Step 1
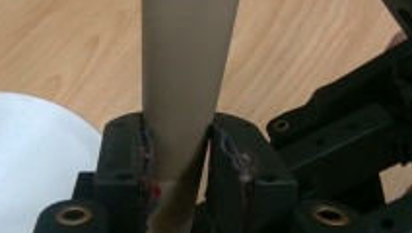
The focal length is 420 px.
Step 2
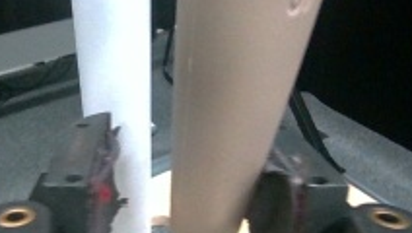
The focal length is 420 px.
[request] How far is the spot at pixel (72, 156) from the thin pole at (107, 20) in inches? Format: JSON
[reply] {"answer_in": 1.5}
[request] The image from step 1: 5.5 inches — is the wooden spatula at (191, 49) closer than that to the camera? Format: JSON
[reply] {"answer": true}
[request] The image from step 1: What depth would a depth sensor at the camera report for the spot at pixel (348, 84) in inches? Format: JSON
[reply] {"answer_in": 5.8}
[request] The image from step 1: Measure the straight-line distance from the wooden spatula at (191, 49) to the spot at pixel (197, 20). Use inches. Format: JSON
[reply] {"answer_in": 0.2}
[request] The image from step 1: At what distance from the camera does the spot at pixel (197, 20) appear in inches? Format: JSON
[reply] {"answer_in": 3.1}
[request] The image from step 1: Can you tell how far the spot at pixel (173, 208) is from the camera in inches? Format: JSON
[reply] {"answer_in": 3.9}
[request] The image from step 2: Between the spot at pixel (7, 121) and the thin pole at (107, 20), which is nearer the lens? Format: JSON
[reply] {"answer": "thin pole at (107, 20)"}
